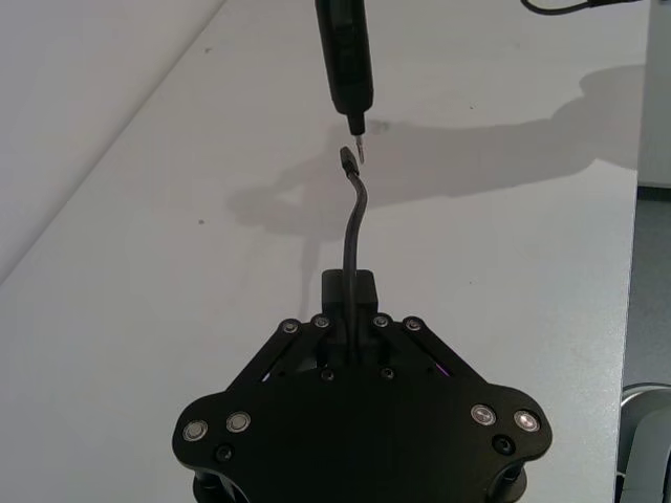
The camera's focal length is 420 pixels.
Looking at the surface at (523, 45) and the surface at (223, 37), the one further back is the surface at (223, 37).
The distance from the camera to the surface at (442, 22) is 44.3 centimeters.
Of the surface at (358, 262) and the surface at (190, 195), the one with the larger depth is the surface at (190, 195).
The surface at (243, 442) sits 9.5 centimeters from the camera.
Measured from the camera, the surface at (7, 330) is 35.5 centimeters away.
